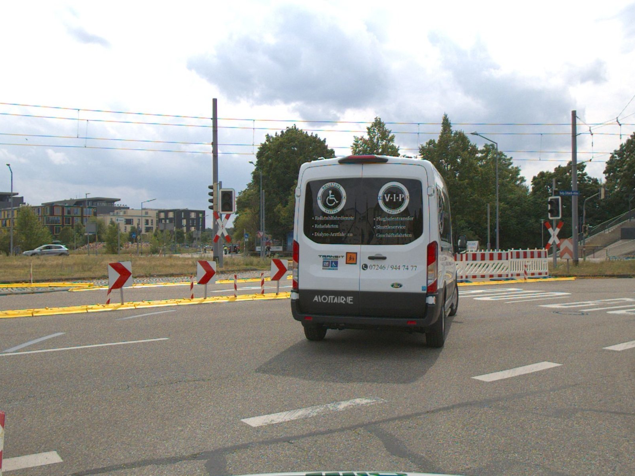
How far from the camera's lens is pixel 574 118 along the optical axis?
36.9 m

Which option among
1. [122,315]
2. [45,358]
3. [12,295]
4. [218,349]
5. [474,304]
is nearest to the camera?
[45,358]

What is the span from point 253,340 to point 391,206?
285 centimetres

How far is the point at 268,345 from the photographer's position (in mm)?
8817

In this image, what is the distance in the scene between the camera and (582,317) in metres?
12.1

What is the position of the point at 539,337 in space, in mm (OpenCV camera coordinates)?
(3339, 1431, 9625)

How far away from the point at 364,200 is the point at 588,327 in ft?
17.2

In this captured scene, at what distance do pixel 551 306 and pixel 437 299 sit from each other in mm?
7482

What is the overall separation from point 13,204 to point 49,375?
242ft

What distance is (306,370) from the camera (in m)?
7.73

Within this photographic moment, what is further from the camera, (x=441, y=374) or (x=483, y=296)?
(x=483, y=296)

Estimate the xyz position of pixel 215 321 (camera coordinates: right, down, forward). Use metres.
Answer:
(-1.79, 1.39, 11.24)

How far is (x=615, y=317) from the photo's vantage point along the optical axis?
1232cm

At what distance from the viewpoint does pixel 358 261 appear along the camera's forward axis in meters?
8.01

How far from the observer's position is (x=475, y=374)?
23.6ft

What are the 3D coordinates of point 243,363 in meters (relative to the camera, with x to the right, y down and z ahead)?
(-0.90, 1.45, 7.78)

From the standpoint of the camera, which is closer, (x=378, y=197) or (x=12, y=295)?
(x=378, y=197)

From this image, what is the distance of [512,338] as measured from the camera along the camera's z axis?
9495 mm

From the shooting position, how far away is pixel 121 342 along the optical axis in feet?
29.1

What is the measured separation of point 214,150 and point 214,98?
271cm

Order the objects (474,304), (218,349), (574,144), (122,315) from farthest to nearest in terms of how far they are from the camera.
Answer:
1. (574,144)
2. (474,304)
3. (122,315)
4. (218,349)

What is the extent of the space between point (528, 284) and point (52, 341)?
15.7 meters

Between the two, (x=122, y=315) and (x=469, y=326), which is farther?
(x=122, y=315)
